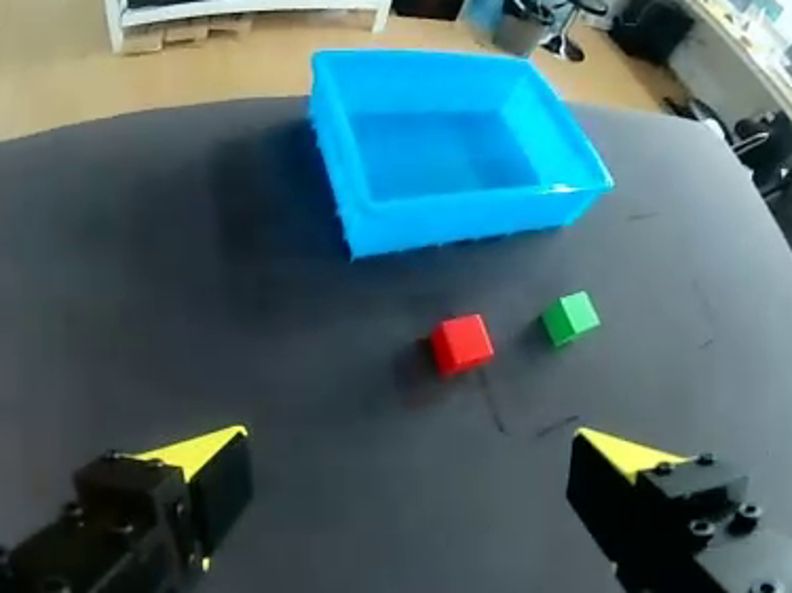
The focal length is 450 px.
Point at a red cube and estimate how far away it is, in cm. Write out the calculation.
Location: (461, 342)
Endpoints: (452, 319), (469, 369)
Apparent span = sqrt((469 - 452)^2 + (369 - 319)^2) = 53 px
Physical span: about 3.5 cm
Depth = focal length * physical span / apparent span = 450 * 3.5 / 53 = 29.7 cm
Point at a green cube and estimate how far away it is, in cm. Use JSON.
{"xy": [569, 317], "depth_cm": 32.0}
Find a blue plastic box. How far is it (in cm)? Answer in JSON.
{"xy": [446, 146], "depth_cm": 40.8}
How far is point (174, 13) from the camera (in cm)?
130.0
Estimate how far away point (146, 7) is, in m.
1.259
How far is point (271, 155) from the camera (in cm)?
35.8
